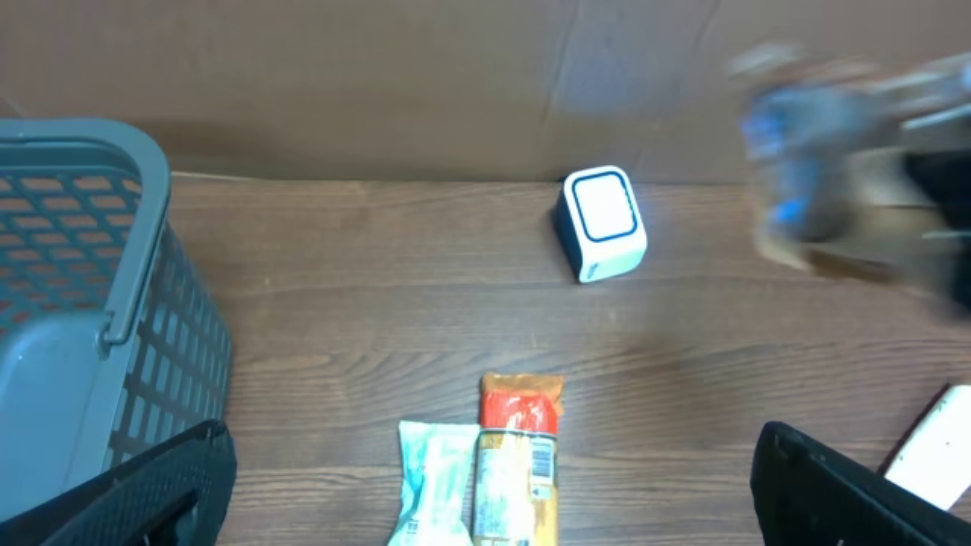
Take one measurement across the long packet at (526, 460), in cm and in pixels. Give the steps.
Real span ≈ 8.1 cm
Endpoints: (479, 459), (556, 462)
Span in the image = √((556 - 479)² + (462 - 459)²) = 77 px
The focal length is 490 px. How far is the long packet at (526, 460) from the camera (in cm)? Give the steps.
Depth = focal length × real span / span in the image = 490 × 8.1 / 77 = 51.5 cm
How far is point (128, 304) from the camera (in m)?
0.301
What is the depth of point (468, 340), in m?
0.594
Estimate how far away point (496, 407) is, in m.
0.534
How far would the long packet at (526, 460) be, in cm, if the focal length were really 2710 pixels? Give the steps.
Depth = focal length × real span / span in the image = 2710 × 8.1 / 77 = 285.1 cm
